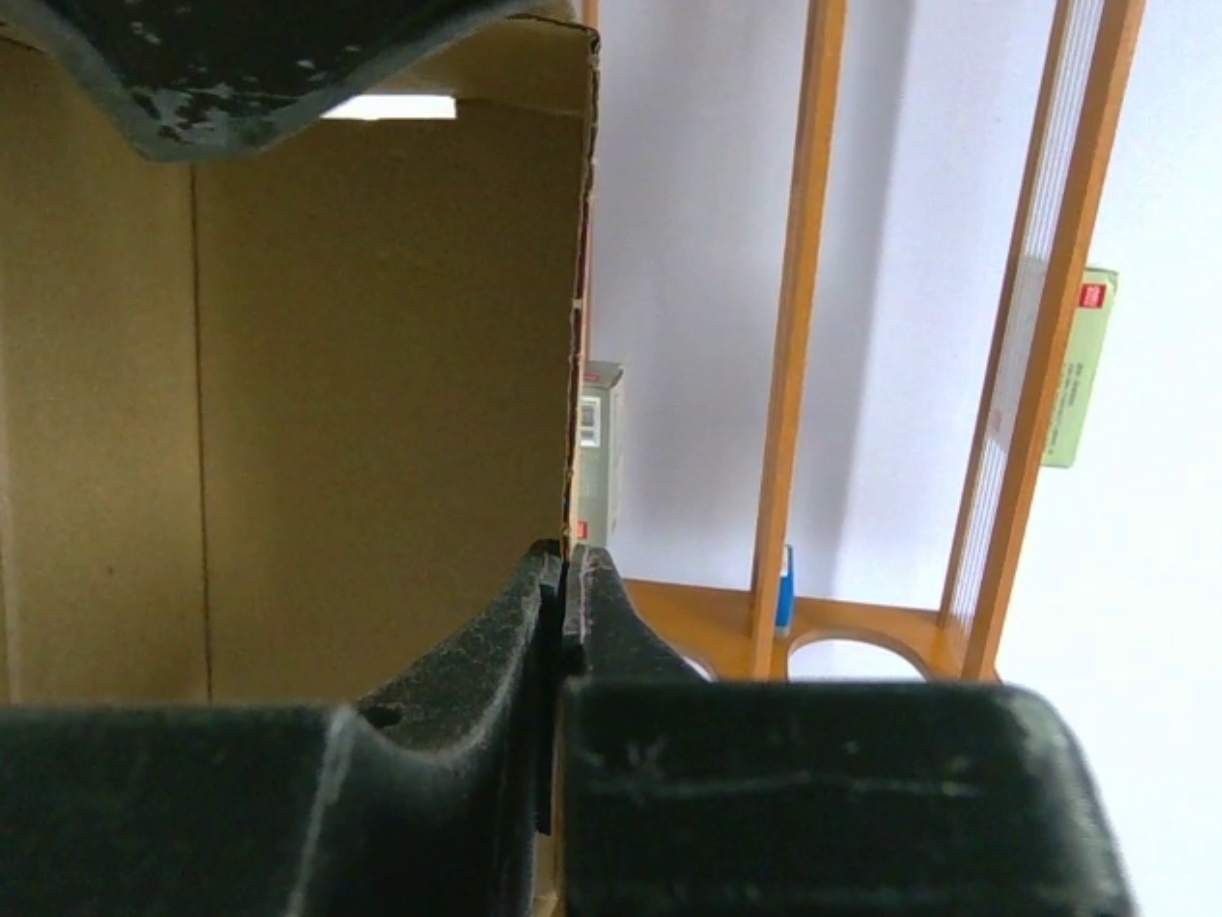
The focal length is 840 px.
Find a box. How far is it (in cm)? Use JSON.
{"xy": [1095, 300], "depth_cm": 44.4}
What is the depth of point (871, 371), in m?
0.603
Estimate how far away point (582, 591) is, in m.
0.115
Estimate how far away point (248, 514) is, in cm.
19.7
